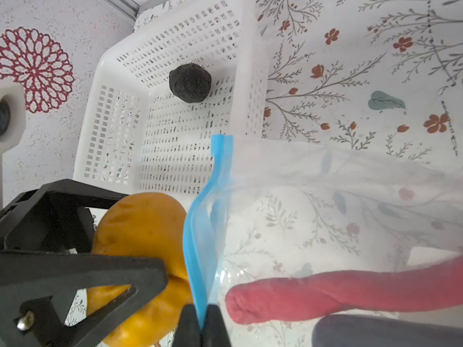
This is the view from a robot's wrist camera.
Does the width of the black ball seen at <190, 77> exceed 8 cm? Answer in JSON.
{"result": false}

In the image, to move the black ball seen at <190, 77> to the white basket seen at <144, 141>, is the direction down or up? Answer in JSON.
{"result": "down"}

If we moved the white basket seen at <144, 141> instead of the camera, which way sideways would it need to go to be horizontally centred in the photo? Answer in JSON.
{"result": "right"}

